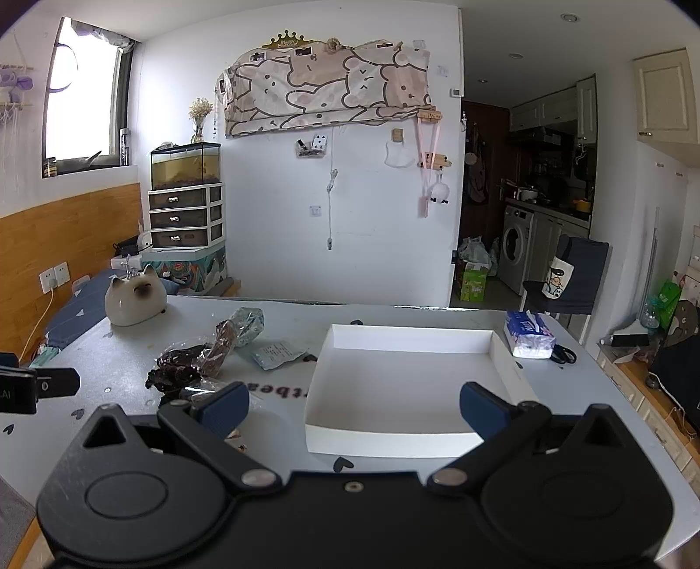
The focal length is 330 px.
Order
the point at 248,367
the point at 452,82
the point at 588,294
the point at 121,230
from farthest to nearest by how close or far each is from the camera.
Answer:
the point at 588,294 > the point at 121,230 > the point at 452,82 > the point at 248,367

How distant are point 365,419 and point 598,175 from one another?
2.129m

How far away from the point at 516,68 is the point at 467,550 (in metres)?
2.683

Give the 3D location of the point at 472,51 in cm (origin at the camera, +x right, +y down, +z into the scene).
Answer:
(77.8, -170.2, 160.1)

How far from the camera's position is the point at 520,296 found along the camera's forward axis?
2855 mm

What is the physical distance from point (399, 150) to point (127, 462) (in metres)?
1.505

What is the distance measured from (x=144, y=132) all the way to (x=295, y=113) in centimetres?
89.5

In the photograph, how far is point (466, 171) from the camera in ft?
10.505

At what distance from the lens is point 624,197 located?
51.94 inches

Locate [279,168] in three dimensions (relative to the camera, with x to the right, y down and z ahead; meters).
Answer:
(-0.363, -0.637, 1.407)

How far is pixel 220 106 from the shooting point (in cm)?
125.9

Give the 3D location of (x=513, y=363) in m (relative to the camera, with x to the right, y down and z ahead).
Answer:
(0.259, 0.097, 0.490)

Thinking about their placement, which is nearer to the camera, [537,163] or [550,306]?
[550,306]

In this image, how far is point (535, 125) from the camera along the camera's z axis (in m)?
2.393

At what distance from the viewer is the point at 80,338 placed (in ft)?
1.897

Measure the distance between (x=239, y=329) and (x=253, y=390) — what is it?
0.425 ft

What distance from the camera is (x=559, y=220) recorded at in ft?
6.878

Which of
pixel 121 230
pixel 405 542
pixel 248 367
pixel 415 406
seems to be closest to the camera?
pixel 405 542

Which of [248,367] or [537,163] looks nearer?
[248,367]

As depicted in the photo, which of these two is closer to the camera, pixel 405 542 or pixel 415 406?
pixel 405 542

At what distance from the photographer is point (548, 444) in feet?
0.252

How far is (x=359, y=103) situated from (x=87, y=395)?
4.650ft

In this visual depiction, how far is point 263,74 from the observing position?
3.926ft
